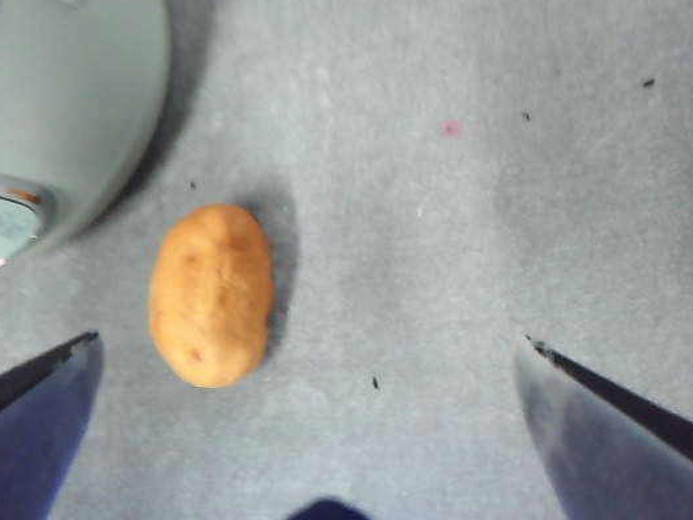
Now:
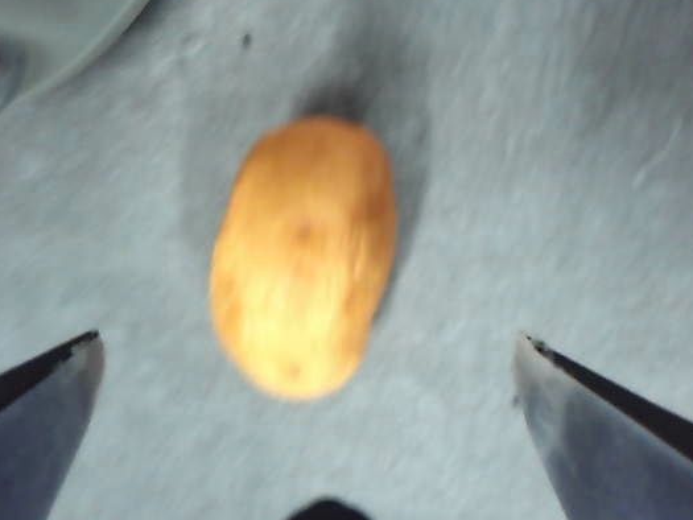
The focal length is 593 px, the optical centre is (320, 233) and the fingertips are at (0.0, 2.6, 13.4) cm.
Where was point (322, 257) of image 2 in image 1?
[201, 271]
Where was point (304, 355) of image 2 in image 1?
[198, 341]
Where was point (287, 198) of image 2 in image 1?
[182, 242]
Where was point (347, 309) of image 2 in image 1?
[222, 305]
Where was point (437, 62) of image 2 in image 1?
[295, 173]
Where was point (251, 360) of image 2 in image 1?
[170, 353]
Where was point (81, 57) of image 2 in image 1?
[92, 201]
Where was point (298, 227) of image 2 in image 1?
[187, 256]
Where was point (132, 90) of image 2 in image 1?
[132, 228]
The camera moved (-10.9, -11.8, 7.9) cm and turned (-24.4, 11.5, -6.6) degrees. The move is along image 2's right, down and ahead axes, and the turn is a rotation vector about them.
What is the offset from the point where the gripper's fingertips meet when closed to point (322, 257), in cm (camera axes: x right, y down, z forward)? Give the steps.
In image 1: (201, 271)
Lens distortion: small
Without the rotation = (201, 271) rotated by (24.4, -11.5, 6.6) degrees = (66, -23)
Shift in y = -23 - 257 = -280 px
Pixels from centre = -23 - 233 = -256 px
Depth = (focal length * move down - pixels from centre * move ahead) / shift = (593 * (-11.8) - (-256) * 7.9) / (-280) = (-6997.4 - (-2022.4)) / (-280) = -4975 / (-280) = 17.8 cm
Right of the camera = (x - centre x) * depth / focal length = (322 - 320) * 17.8 / 593 = 0.1 cm
Down from the camera = (y - centre y) * depth / focal length = (257 - 233) * 17.8 / 593 = 0.7 cm
Offset = (right, down, depth) - fingertips = (0.1, 0.7, 17.8) - (0.0, 2.6, 13.4) = (0.1, -1.9, 4.4) cm
Is that point where the fingertips would close? no
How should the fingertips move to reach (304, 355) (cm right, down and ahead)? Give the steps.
In image 1: (198, 341)
Lens distortion: small
Without the rotation = (198, 341) rotated by (24.4, -11.5, 6.6) degrees = (64, 59)
Shift in y = 59 - 355 = -296 px
Pixels from centre = 59 - 233 = -174 px
Depth = (focal length * move down - pixels from centre * move ahead) / shift = (593 * (-11.8) - (-174) * 7.9) / (-296) = (-6997.4 - (-1374.6)) / (-296) = -5622.8 / (-296) = 19.0 cm
Right of the camera = (x - centre x) * depth / focal length = (304 - 320) * 19.0 / 593 = -0.5 cm
Down from the camera = (y - centre y) * depth / focal length = (355 - 233) * 19.0 / 593 = 3.9 cm
Offset = (right, down, depth) - fingertips = (-0.5, 3.9, 19.0) - (0.0, 2.6, 13.4) = (-0.5, 1.3, 5.6) cm
Is that point where the fingertips would close? no
